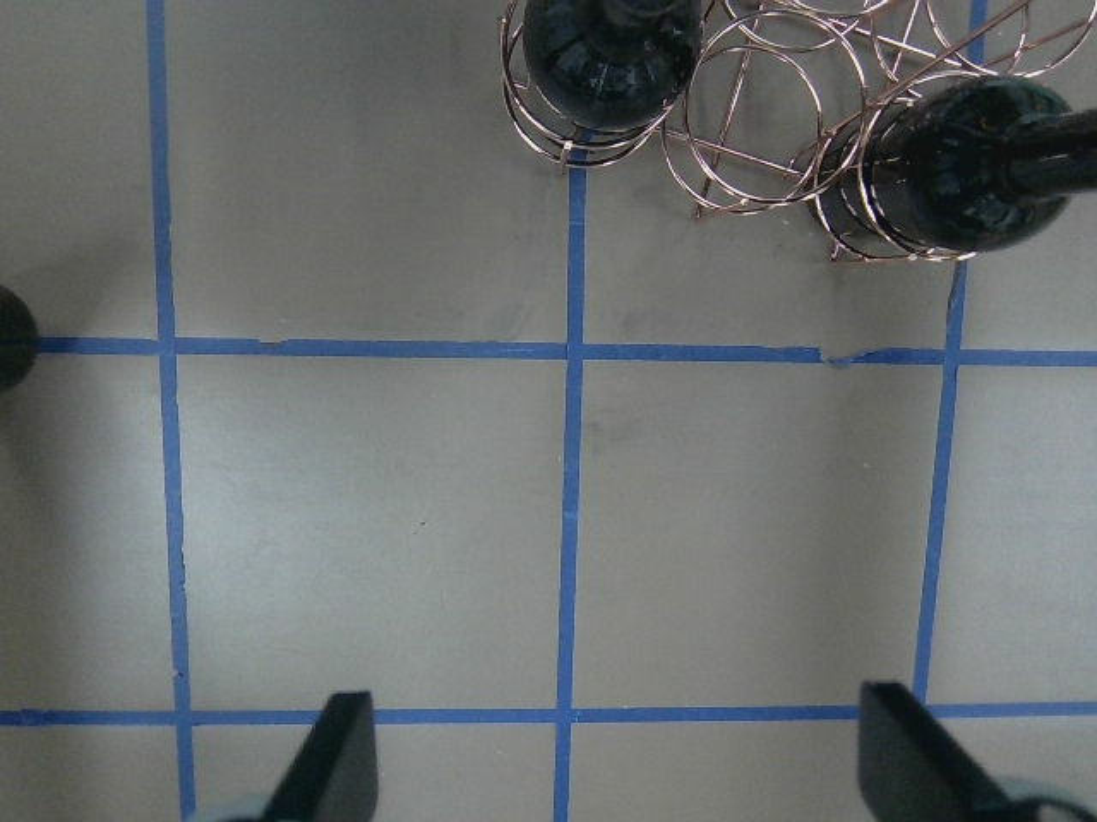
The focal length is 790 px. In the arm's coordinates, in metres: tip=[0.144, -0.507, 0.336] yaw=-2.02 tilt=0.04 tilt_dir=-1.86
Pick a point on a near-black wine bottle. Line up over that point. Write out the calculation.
Near-black wine bottle: at (611, 60)
Going straight down, the gripper lands at: (552, 459)
Error right in the image ≈ 0.020 m
Error up in the image ≈ 0.176 m
Image right, in the arm's axes = (cos(yaw), sin(yaw)) = (cos(-2.02), sin(-2.02)) = (-0.434, -0.901)
Image up, in the arm's axes = (-sin(yaw), cos(yaw)) = (0.901, -0.434)
Move = error right * image right + error up * image up = 0.020 * (-0.434, -0.901) + 0.176 * (0.901, -0.434) = (0.150, -0.094) m
Target = tip + move = (0.144, -0.507) + (0.150, -0.094) = (0.294, -0.601) m
Distance to move = sqrt(0.150^2 + (-0.094)^2) = 0.177 m
Lined up already (within 0.02 m)? 0.177 >= 0.02, so no
